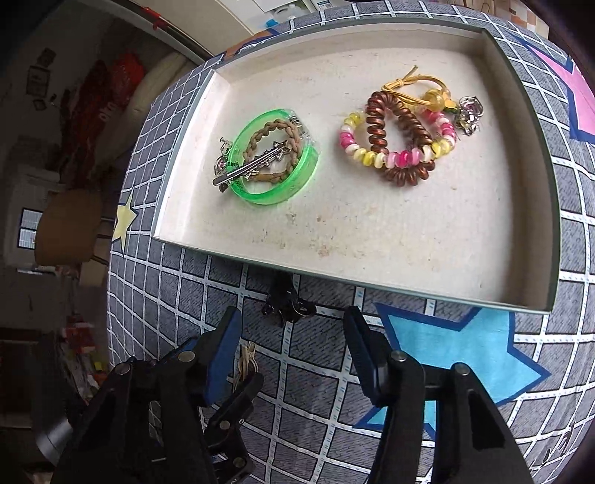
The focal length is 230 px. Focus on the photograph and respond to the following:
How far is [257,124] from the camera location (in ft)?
0.524

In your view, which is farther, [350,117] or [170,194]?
[170,194]

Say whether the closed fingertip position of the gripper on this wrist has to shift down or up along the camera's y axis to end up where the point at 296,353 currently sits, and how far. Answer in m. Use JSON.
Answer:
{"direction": "down", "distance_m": 0.029}

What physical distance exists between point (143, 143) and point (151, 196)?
16.6cm

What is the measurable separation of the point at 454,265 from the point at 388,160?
0.067 m

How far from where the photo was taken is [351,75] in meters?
0.141

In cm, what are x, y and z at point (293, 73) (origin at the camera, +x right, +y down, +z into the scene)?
(0.2, -17.4, 17.1)

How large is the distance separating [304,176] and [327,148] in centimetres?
2.7

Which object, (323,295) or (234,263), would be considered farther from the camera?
(234,263)

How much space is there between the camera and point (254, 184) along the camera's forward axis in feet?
0.556

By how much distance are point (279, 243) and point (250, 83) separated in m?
0.189

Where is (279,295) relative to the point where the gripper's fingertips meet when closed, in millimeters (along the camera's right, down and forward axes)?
(-9, -9, 20)

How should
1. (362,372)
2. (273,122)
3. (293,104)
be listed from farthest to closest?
(293,104)
(273,122)
(362,372)

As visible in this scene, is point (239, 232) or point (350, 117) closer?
point (350, 117)

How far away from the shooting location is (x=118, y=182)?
1.345m

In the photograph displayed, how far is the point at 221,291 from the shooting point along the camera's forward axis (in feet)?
0.589

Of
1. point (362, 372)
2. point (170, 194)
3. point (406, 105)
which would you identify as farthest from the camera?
point (170, 194)

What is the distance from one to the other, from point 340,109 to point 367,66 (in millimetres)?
56

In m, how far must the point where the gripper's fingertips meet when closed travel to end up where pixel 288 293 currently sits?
0.020

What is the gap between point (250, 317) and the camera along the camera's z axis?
163 millimetres

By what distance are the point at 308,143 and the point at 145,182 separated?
0.286 meters

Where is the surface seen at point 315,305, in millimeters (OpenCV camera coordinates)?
(16, 33, 142)

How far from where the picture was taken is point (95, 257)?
1137mm

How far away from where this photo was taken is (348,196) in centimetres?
13.4

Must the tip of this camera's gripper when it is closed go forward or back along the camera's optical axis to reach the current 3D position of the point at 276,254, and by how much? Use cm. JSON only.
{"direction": "forward", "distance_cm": 2.7}

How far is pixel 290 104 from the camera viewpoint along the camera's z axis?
166mm

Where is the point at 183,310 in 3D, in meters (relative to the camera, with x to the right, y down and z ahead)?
(-0.106, 0.055, 0.203)
